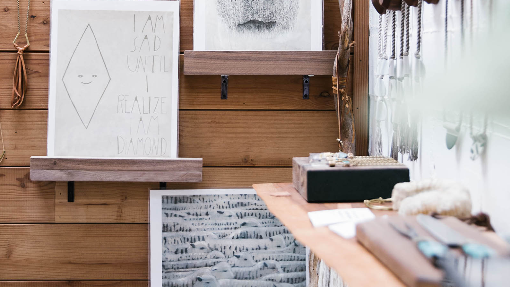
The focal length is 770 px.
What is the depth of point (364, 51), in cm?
190.3
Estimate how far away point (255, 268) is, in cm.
188.8
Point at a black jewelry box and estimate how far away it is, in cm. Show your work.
Position in the image: (346, 180)
Edges: (293, 181), (409, 178)
Size in the image = sqrt((409 - 293)**2 + (181 - 178)**2) = 116 px
True size ~ 20.4 cm
Depth = focal length * true size / size in the image = 770 * 20.4 / 116 = 135.4 cm
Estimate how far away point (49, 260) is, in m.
1.895
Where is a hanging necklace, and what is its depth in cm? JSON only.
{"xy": [17, 40], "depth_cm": 190.2}
